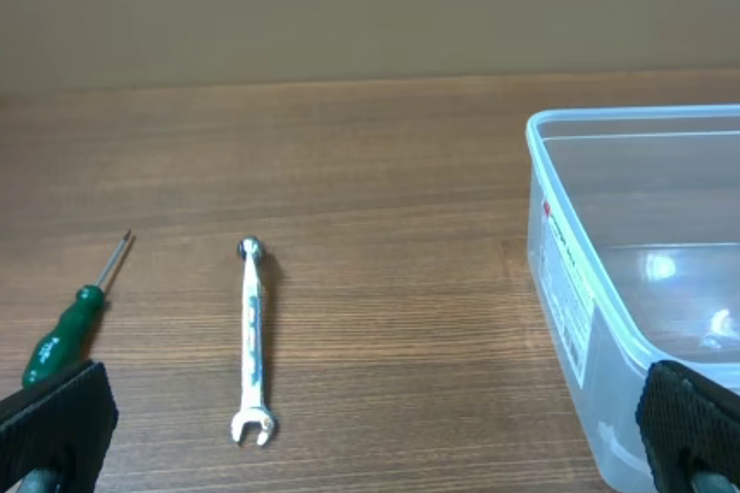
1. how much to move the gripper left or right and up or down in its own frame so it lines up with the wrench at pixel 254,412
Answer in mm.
You'd move 61mm to the left and 143mm down.
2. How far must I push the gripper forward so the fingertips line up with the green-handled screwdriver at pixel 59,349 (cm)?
Approximately 15.7cm.
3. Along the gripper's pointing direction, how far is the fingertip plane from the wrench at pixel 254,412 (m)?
I'd say 0.124m.
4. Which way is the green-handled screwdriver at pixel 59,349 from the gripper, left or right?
That's left.
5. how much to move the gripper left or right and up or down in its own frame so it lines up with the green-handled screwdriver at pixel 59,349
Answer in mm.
Go 171mm to the left and 135mm down.
